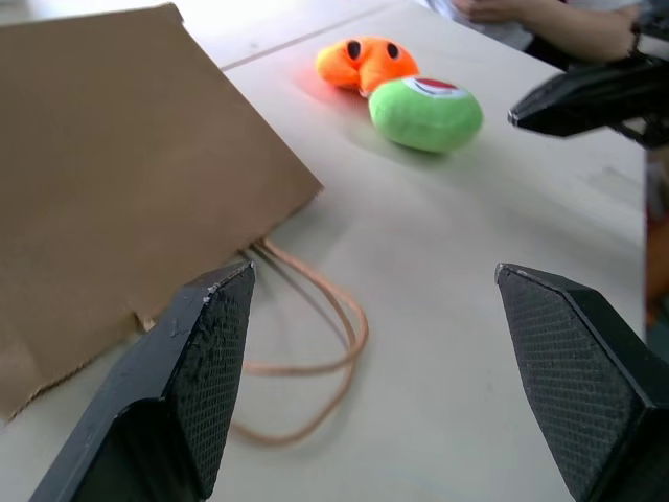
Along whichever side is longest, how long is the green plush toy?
0.091 metres
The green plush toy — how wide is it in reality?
0.054 metres
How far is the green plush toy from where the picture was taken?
0.325 metres
